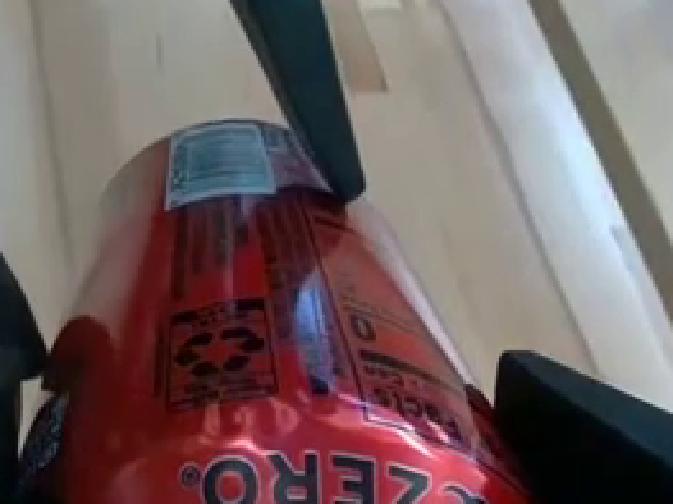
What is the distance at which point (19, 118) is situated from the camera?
35.0 centimetres

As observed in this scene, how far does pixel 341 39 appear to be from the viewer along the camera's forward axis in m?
0.425

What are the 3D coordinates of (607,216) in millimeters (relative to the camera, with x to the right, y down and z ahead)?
(127, -17, 420)

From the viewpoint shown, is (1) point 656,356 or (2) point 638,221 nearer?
(2) point 638,221

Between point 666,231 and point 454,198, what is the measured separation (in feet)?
0.573

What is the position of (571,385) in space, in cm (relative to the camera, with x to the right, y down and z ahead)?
(2.6, 1.5, 9.9)

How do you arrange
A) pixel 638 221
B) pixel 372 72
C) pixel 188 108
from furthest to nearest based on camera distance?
1. pixel 372 72
2. pixel 188 108
3. pixel 638 221

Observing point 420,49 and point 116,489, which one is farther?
point 420,49

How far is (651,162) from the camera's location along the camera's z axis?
0.237m

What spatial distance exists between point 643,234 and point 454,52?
231 mm

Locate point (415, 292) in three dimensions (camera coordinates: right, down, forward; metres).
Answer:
(0.010, 0.005, 0.112)

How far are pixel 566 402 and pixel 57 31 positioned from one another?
0.344m

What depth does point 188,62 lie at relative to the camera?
1.282ft

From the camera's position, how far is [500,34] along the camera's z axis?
1.501 ft

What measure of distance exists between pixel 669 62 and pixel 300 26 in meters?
0.168

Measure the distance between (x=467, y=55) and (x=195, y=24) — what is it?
14.1 centimetres

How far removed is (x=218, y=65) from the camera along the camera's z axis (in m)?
0.395

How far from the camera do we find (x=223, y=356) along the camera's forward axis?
82 mm

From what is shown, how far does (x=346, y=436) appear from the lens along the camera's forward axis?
0.246 feet

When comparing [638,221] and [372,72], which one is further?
[372,72]

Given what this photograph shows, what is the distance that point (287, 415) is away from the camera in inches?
2.95

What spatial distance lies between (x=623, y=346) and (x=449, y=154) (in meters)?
0.116

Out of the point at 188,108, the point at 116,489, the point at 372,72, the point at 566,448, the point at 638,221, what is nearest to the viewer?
the point at 116,489
